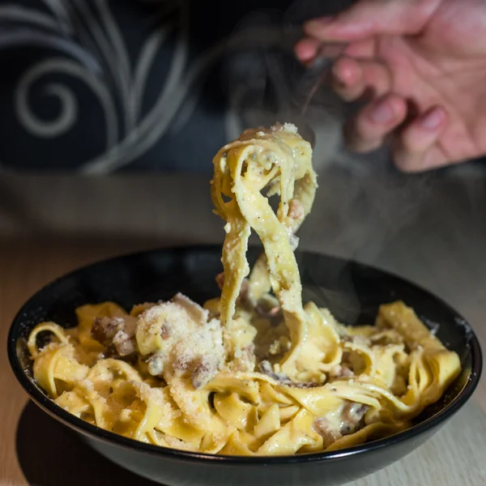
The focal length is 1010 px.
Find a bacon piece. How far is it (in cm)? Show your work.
Position in the image: (116, 334)
Endpoints: (93, 323), (135, 345)
Size in pixels = √((135 − 93)² + (345 − 323)²) = 47 px
True size ≈ 2.3 cm
Distance from the camera = focal length × true size ÷ size in pixels = 1010 × 2.3 ÷ 47 = 49.4 cm
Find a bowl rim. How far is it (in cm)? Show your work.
Position in the image: (221, 458)
Endpoints: (14, 370), (474, 390)
Size in pixels = √((474 − 14)² + (390 − 370)²) = 460 px
True size ≈ 19.3 cm
Distance from the camera = focal length × true size ÷ size in pixels = 1010 × 19.3 ÷ 460 = 42.4 cm
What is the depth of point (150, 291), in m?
0.58
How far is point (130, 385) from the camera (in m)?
0.48
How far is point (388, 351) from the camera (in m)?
0.52
